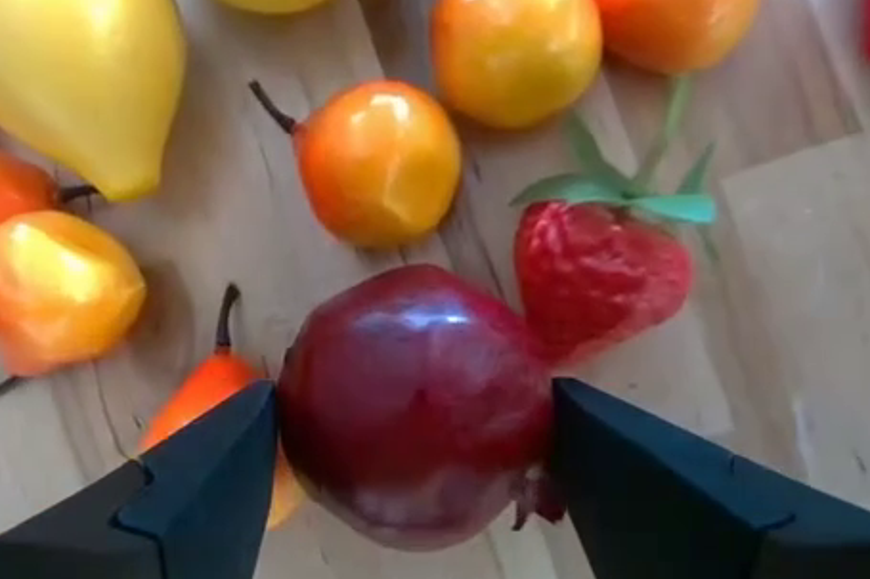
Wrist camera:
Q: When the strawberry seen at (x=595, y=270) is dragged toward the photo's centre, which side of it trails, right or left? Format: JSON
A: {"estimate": "right"}
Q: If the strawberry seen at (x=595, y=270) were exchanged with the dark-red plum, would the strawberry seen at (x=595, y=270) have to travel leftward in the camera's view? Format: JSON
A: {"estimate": "yes"}
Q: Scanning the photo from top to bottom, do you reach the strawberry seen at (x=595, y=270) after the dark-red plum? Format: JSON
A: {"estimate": "no"}
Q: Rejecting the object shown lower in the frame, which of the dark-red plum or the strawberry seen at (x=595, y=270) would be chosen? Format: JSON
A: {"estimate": "the strawberry"}
